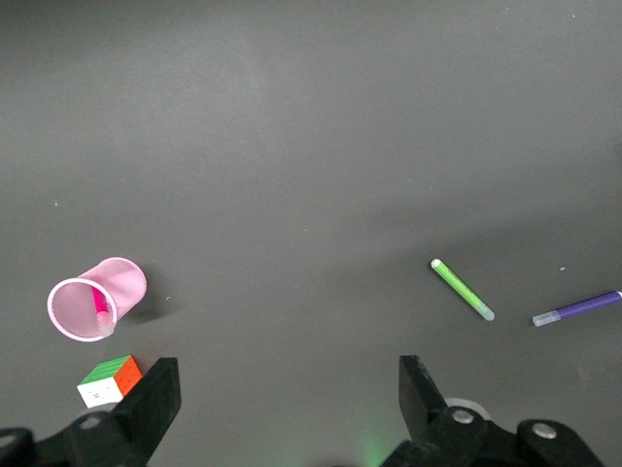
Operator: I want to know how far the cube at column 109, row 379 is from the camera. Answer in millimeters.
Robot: roughly 559 mm
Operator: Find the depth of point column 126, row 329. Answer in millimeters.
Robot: roughly 600 mm
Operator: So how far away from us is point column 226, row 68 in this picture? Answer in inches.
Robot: roughly 19.4 in
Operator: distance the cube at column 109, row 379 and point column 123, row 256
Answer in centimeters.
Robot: roughly 18.6 cm
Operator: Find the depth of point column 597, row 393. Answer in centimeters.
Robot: roughly 60.8 cm
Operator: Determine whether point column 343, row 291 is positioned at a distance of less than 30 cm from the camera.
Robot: no
